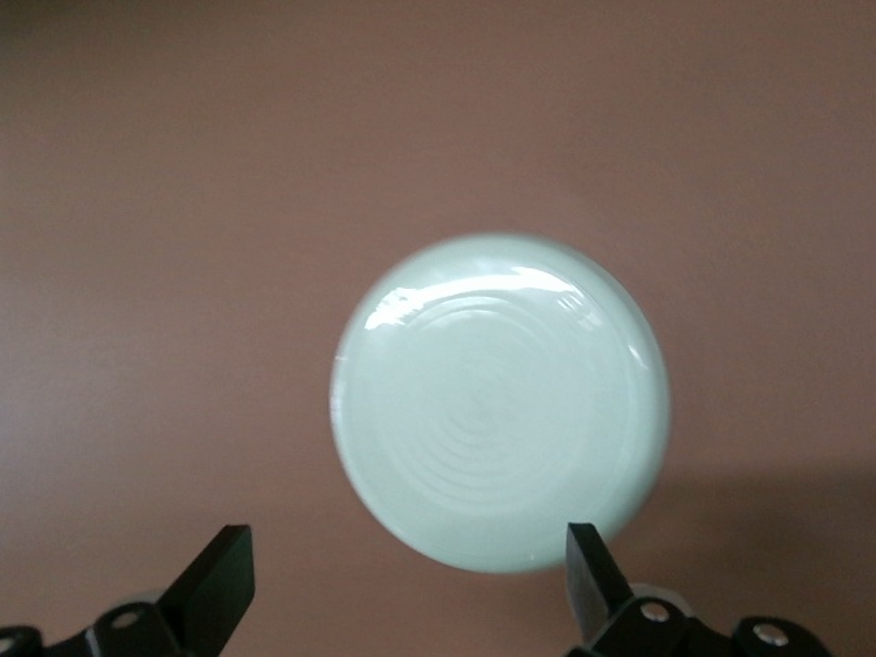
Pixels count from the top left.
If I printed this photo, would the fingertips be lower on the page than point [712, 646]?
No.
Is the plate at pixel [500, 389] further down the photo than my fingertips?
No.
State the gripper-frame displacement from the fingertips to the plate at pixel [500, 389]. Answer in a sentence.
Relative to the jaws and in their own frame, the plate is 3.9 centimeters to the right, 2.5 centimeters up and 10.7 centimeters forward.
